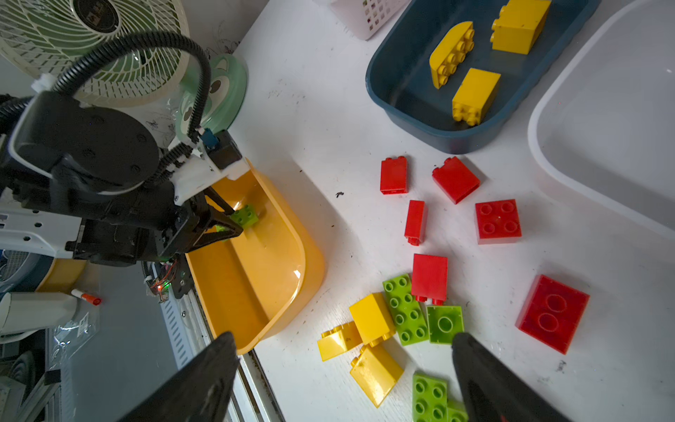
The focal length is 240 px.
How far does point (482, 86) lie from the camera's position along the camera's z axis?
250mm

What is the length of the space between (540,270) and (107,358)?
0.775 metres

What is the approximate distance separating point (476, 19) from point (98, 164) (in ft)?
1.404

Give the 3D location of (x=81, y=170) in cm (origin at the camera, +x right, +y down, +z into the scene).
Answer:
(-19.4, -2.8, 17.8)

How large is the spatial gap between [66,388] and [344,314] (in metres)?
0.739

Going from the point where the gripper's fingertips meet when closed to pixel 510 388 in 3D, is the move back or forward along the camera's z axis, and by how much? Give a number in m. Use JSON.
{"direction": "back", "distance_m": 0.028}

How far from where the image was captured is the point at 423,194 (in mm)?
282

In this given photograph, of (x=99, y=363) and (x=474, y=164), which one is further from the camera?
(x=99, y=363)

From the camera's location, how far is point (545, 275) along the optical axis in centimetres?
20.1

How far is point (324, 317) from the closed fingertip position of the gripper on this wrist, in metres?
0.222

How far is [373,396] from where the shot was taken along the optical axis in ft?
0.751

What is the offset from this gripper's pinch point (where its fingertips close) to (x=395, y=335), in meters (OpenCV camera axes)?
(0.063, 0.077, 0.164)

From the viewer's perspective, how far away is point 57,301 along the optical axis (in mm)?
576

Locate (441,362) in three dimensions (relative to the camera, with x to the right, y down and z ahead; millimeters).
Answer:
(103, 142, 236)

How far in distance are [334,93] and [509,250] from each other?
31.4cm

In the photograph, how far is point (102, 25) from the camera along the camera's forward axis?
335 millimetres

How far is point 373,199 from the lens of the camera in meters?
0.309

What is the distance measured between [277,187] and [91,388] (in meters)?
0.591

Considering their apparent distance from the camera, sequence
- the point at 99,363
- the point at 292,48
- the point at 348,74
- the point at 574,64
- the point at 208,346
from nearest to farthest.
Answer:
the point at 208,346
the point at 574,64
the point at 348,74
the point at 292,48
the point at 99,363

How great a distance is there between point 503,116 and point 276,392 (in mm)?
389

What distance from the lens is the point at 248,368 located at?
33.6 cm

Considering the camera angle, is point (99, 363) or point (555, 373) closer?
point (555, 373)

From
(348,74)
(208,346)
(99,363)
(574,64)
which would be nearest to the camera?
(208,346)

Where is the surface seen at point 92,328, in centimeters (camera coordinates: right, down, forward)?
(-57.9, 26.1, 55.6)

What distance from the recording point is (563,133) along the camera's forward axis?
23.4 cm

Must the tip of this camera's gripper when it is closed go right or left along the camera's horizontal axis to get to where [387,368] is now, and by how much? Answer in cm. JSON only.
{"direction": "right", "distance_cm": 5.0}
